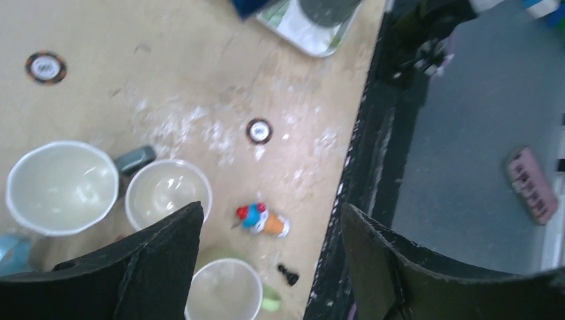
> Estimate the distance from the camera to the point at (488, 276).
5.7 centimetres.
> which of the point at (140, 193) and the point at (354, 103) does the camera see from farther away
The point at (354, 103).
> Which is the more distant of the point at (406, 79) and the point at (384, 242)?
The point at (406, 79).
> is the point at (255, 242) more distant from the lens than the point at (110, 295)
Yep.
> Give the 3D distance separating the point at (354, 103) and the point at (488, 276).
44.4 centimetres.
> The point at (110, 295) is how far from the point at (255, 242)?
35.2 centimetres.
